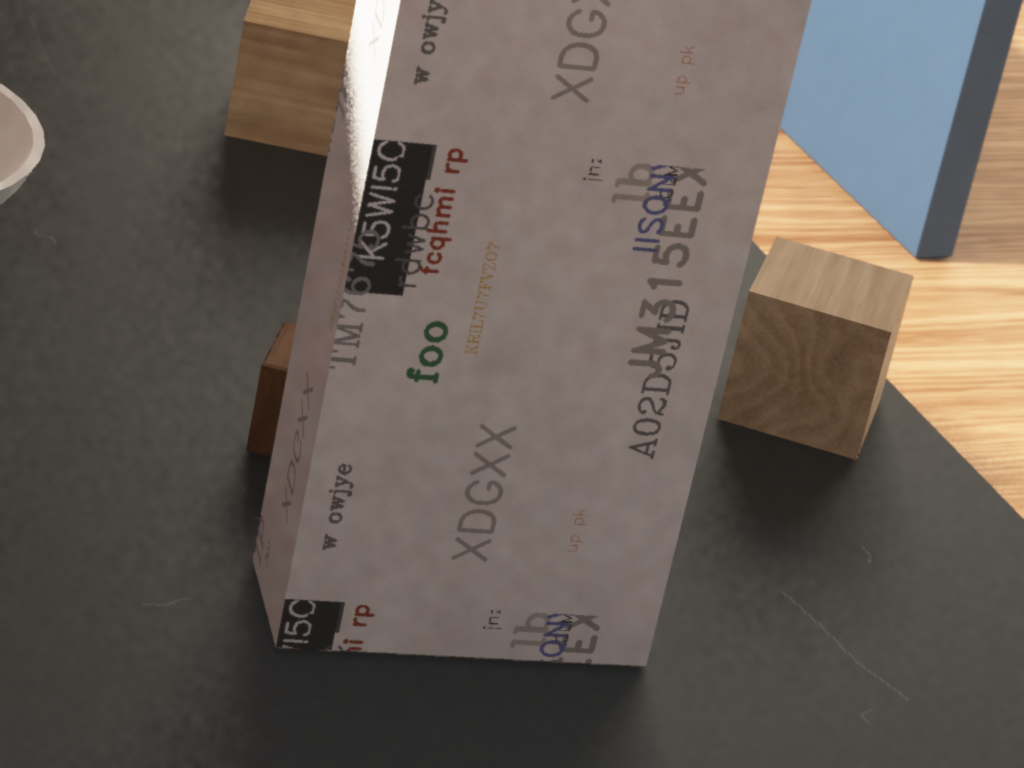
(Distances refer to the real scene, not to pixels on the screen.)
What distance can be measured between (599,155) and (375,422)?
0.08m

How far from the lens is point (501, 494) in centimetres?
80.3

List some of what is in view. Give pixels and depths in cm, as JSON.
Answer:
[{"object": "cube", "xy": [815, 347], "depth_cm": 93.7}]

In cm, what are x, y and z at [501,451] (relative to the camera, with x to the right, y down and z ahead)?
(-0.2, 1.5, 79.7)

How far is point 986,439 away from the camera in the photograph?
8.172 ft

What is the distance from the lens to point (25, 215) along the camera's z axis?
3.213 ft

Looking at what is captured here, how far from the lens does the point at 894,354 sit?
2582 millimetres

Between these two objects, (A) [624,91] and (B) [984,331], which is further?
(B) [984,331]

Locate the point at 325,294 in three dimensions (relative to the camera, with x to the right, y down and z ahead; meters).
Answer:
(-0.041, -0.019, 0.787)

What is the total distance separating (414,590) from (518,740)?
42 mm

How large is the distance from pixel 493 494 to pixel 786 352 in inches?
6.29

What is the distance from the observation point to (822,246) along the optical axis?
272.3 centimetres

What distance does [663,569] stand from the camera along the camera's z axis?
822 mm

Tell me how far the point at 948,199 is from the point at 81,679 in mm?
1983

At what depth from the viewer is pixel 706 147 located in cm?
77.0

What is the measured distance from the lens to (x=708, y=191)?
77.5 cm

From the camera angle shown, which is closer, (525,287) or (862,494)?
(525,287)
